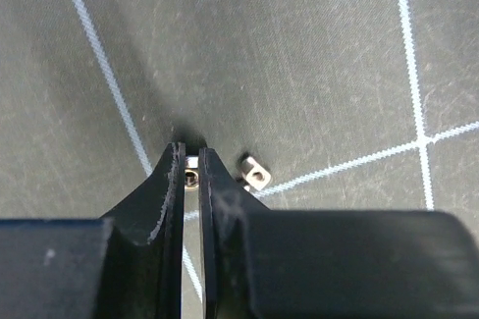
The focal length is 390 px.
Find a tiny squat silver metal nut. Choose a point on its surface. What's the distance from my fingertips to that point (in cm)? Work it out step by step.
Where the fingertips would meet: at (191, 157), depth: about 14.9 cm
Tiny squat silver metal nut: at (254, 174), depth: about 15.6 cm
Ahead = object depth - fingertip depth = 15.6 - 14.9 = 0.7 cm
Right of the fingertips: about 2.5 cm
Down from the fingertips: about 0.8 cm
Distance = sqrt(ahead^2 + right^2 + down^2) = sqrt(0.7^2 + 2.5^2 + 0.8^2) = 2.7 cm
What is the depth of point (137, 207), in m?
0.086
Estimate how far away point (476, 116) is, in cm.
15.4
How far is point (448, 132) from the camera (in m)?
0.156
